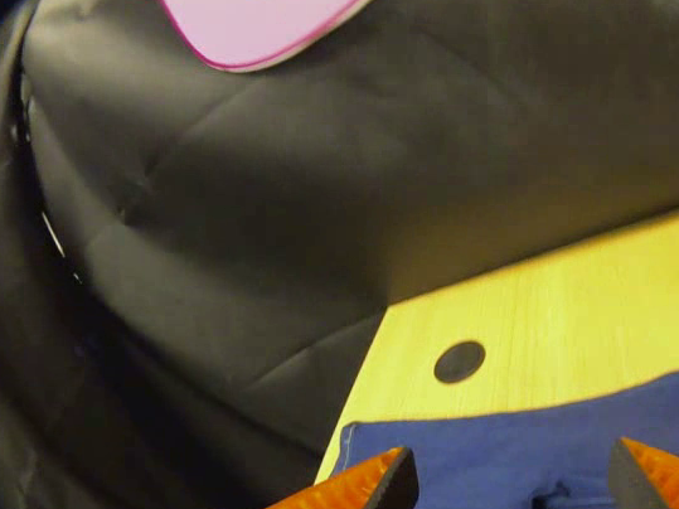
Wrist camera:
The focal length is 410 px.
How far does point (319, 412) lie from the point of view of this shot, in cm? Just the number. 69.0
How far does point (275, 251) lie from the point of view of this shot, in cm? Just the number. 53.0
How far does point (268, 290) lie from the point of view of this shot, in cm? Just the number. 57.2
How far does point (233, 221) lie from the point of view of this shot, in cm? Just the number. 52.0
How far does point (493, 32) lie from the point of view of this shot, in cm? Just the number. 27.1
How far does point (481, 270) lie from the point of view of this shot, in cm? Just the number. 45.0
